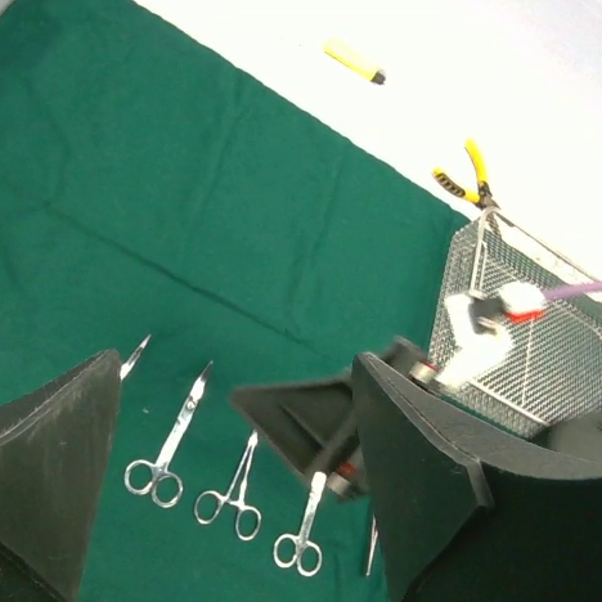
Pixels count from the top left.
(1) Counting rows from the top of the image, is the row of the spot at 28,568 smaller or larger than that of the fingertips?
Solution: Larger
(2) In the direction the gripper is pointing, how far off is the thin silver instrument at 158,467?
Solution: Around 9.3 centimeters
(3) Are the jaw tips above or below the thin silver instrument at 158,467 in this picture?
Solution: Above
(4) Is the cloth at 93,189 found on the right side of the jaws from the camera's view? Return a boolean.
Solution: False
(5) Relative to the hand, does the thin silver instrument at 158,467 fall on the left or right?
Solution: Left
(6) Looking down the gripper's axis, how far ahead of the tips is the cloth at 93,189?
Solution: Around 32.5 centimeters
